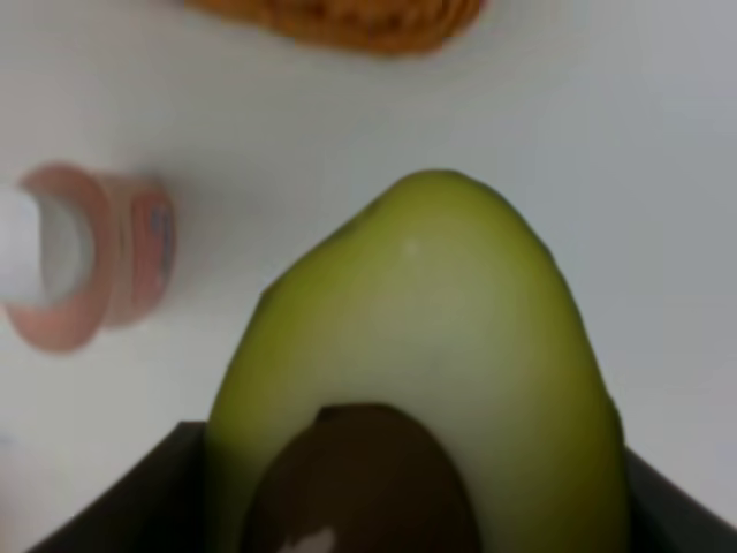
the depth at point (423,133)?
Around 30.0 cm.
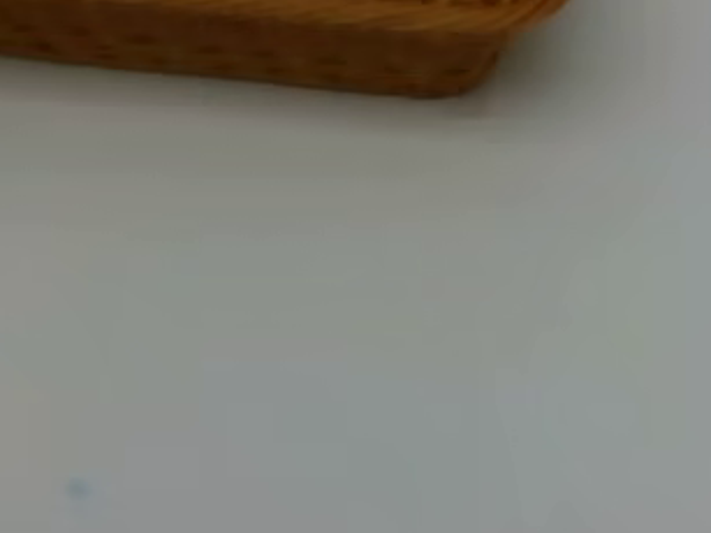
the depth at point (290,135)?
Around 54.9 cm.
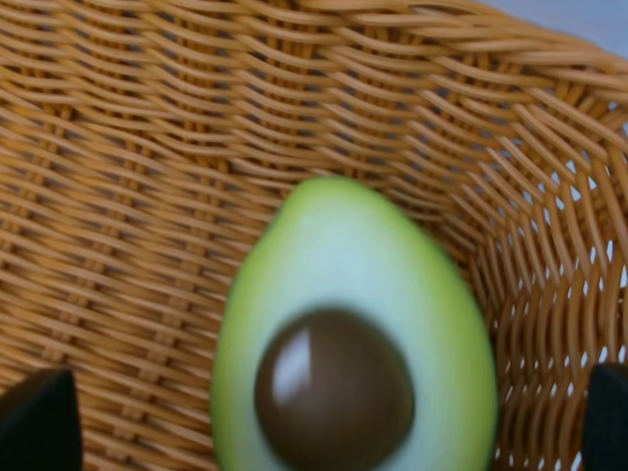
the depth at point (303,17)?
Around 15.0 cm.
